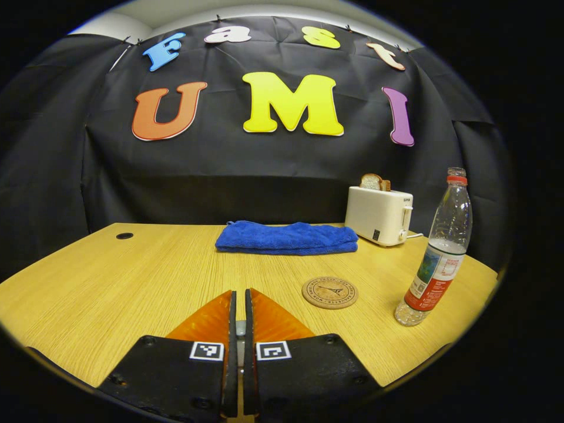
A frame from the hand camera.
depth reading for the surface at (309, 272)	0.325 m
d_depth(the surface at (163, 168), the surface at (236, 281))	0.239 m
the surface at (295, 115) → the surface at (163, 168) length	0.486 m
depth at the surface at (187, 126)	0.514 m
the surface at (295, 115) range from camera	0.553 m
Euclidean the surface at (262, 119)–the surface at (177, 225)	0.486 m
